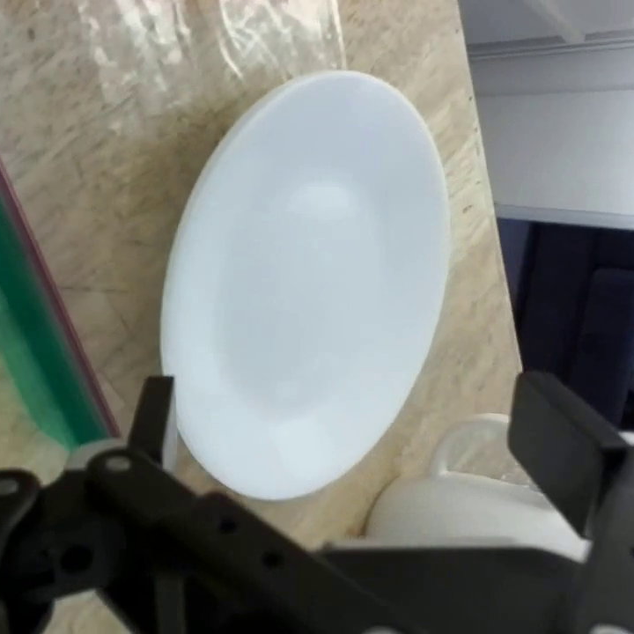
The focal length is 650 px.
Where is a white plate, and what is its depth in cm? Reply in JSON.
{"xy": [307, 278], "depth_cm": 27.6}
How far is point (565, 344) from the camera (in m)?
2.396
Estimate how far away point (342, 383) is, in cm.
31.0
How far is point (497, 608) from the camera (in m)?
0.083
